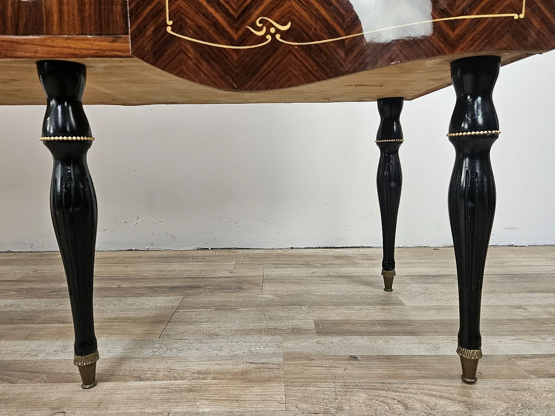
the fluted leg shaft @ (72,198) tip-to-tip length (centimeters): 34.3
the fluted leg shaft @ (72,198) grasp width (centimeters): 4.7
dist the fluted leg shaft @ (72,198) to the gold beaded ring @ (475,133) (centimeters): 42.6
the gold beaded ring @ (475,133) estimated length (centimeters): 5.5
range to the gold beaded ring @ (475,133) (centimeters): 60.5
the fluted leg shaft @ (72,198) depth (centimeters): 60.9
